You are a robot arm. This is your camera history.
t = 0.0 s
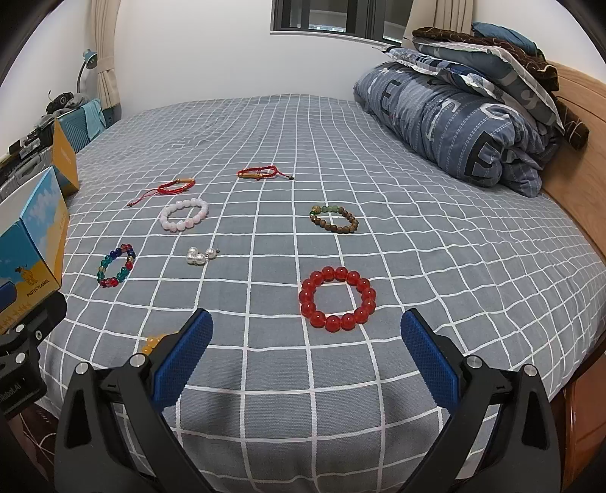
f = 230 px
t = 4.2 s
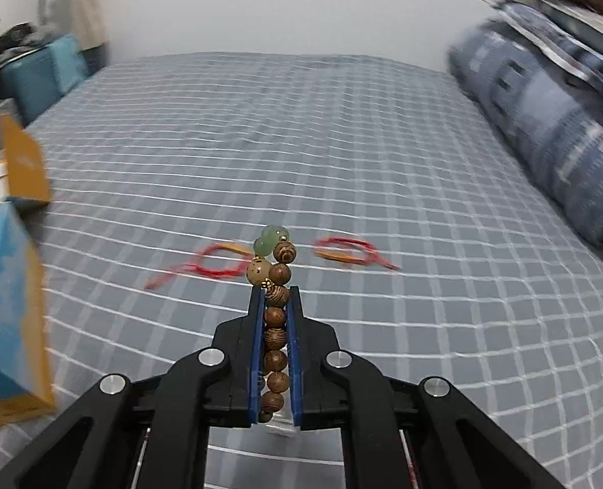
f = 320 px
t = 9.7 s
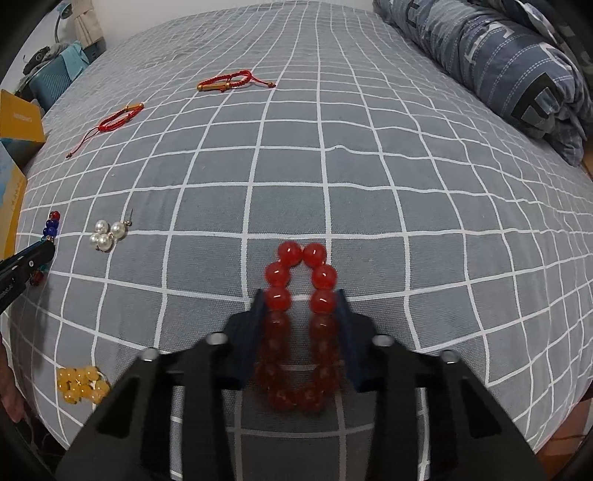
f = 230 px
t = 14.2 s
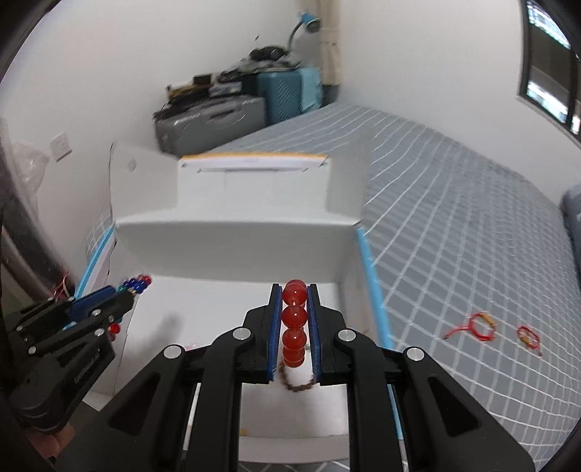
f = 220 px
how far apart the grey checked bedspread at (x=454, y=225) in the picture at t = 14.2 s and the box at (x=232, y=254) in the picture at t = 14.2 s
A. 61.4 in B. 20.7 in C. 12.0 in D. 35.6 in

B. 20.7 in

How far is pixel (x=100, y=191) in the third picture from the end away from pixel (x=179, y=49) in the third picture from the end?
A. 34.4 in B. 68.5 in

A. 34.4 in

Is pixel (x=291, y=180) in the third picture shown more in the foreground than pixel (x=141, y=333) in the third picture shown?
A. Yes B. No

B. No

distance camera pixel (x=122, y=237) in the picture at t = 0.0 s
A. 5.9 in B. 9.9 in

B. 9.9 in

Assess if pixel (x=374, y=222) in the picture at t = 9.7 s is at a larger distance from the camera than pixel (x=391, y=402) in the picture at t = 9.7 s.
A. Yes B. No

A. Yes

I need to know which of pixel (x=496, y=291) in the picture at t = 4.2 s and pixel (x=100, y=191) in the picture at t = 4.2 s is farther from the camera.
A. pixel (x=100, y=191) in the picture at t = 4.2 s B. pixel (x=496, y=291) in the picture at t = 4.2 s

A. pixel (x=100, y=191) in the picture at t = 4.2 s

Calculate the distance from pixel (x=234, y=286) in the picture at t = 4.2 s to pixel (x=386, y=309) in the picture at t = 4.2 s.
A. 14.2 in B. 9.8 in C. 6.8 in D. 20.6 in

C. 6.8 in

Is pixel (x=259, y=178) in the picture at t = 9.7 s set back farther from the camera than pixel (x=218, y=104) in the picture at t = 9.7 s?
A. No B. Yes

A. No

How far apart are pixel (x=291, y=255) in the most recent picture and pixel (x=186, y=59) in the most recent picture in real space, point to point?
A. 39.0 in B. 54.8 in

A. 39.0 in

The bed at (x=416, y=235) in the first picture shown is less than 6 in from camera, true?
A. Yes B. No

B. No

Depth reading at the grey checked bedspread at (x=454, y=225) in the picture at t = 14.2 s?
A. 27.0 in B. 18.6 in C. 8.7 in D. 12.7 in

B. 18.6 in

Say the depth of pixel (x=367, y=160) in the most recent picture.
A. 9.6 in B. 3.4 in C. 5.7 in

A. 9.6 in

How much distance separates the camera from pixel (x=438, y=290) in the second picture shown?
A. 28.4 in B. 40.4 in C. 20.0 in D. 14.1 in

D. 14.1 in

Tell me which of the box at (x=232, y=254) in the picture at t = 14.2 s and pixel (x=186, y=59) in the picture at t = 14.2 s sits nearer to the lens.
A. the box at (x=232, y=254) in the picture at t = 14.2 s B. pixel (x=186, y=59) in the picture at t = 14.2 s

A. the box at (x=232, y=254) in the picture at t = 14.2 s

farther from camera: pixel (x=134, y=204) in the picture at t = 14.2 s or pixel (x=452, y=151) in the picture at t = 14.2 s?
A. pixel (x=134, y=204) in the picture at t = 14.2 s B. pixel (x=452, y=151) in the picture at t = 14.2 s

B. pixel (x=452, y=151) in the picture at t = 14.2 s

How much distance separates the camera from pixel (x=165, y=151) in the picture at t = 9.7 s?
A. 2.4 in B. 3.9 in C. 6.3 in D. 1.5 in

C. 6.3 in

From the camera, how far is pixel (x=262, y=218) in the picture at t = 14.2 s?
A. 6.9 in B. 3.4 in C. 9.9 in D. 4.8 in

C. 9.9 in

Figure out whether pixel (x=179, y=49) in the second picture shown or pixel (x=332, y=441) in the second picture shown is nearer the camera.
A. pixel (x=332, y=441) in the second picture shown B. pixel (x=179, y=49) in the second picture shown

A. pixel (x=332, y=441) in the second picture shown

